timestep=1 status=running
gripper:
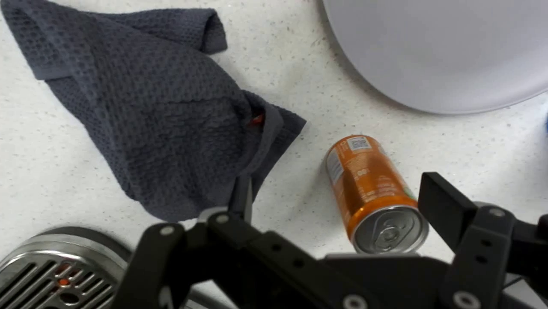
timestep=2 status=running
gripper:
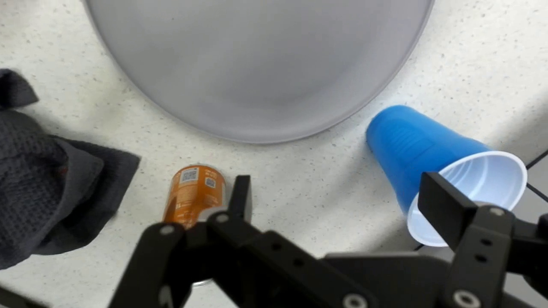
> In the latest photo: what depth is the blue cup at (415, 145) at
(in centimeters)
25.7 centimetres
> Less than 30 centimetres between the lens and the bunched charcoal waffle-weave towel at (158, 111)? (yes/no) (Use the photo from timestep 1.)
yes
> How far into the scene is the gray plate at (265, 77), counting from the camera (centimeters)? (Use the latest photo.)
27.8 centimetres
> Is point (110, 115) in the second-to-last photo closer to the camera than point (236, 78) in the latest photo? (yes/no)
yes
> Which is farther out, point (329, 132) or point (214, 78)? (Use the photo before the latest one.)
point (329, 132)
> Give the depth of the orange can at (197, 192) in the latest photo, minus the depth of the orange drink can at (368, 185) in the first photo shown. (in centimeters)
4.8 centimetres
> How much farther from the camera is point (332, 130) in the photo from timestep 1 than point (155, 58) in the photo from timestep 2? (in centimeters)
4.0 centimetres
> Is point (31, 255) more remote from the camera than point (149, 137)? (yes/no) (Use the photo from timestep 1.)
yes
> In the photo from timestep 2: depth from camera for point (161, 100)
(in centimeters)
26.7 centimetres
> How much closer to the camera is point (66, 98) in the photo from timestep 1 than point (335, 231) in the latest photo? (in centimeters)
18.4 centimetres
